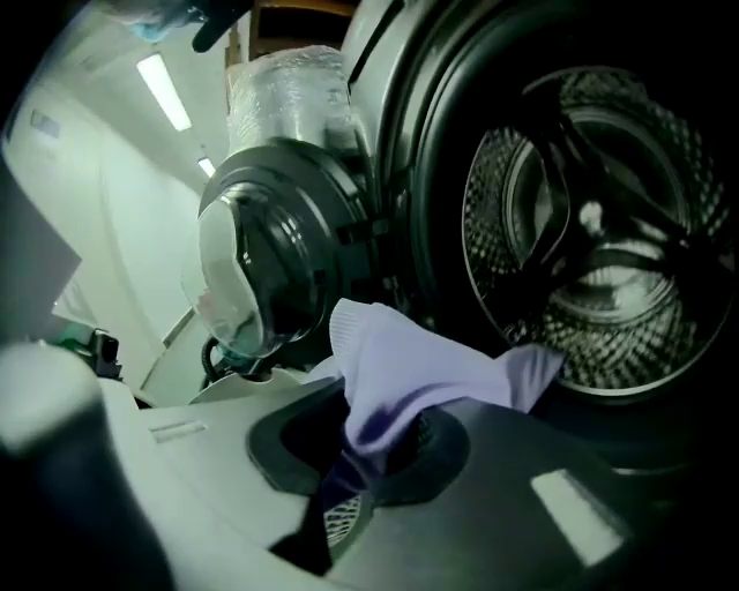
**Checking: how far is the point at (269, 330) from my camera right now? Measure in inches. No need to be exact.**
That's 9 in.

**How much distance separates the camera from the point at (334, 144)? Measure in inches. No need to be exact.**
About 13 in.

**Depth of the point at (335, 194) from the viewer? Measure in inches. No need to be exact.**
It's about 8 in away.

